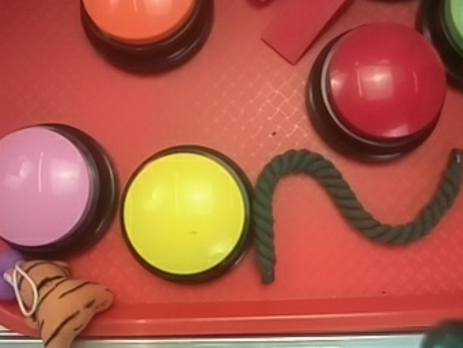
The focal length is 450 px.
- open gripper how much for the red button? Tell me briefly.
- The width across the red button works out to 7 cm.
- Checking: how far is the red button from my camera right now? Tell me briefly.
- From the lens, the red button is about 26 cm away.
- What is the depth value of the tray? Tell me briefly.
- The camera sees the tray at a depth of 30 cm.
